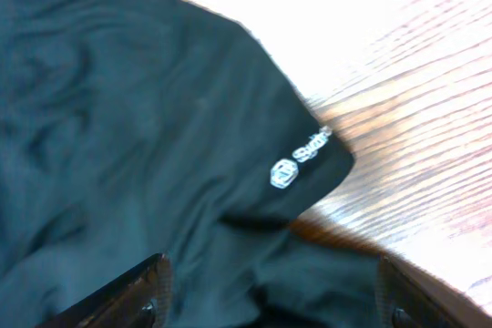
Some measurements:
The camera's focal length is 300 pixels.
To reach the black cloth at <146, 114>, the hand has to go left.
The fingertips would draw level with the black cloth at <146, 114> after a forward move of 6 inches.
